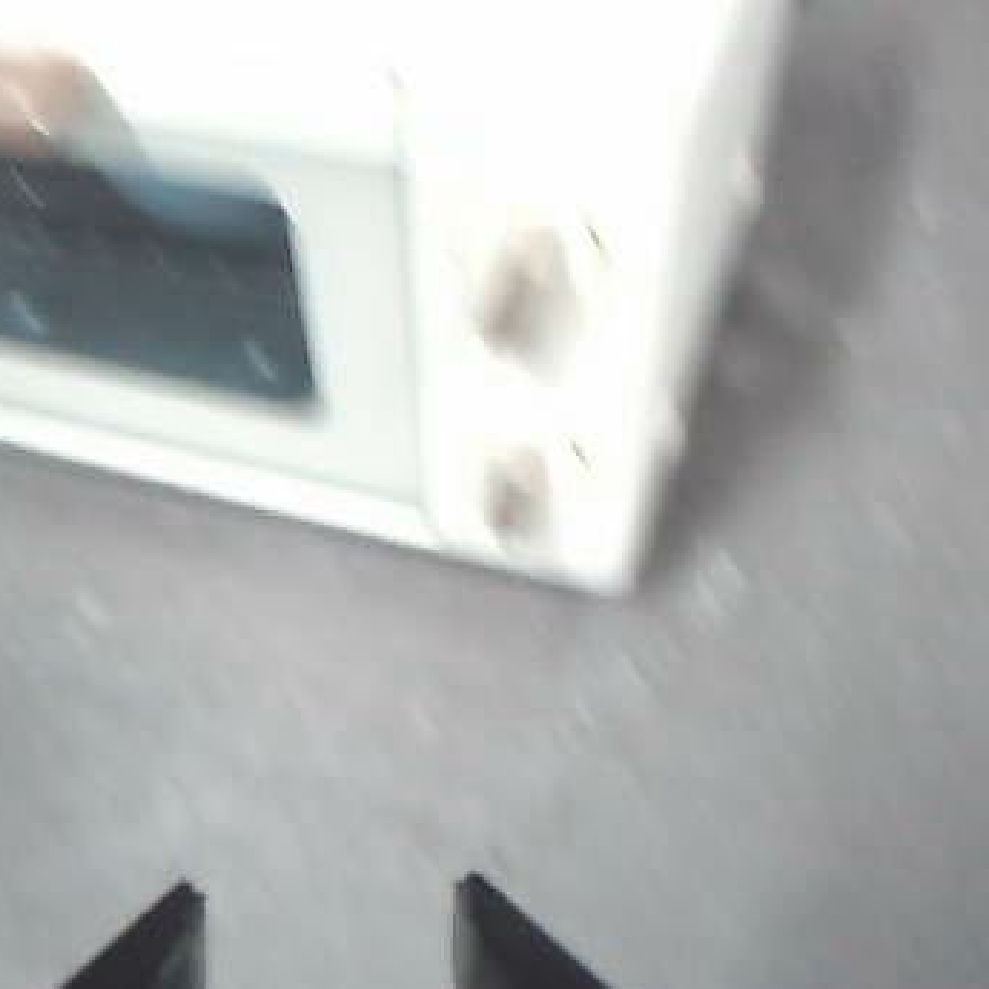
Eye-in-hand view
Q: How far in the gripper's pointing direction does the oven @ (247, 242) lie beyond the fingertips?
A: 26 centimeters
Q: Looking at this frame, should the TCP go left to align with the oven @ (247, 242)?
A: yes
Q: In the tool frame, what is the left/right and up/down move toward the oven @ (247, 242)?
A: 2 centimeters to the left, 4 centimeters up
